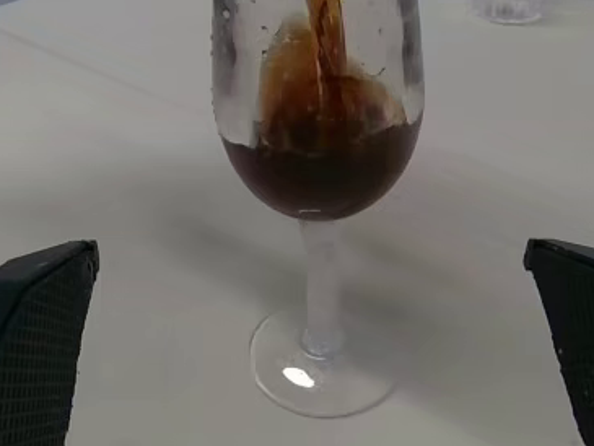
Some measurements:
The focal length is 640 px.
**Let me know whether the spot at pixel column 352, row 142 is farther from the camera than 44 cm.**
nope

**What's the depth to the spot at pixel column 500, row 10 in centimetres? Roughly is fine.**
56 cm

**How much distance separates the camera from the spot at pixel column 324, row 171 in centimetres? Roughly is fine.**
20 cm

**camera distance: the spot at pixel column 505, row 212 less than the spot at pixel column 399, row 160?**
nope

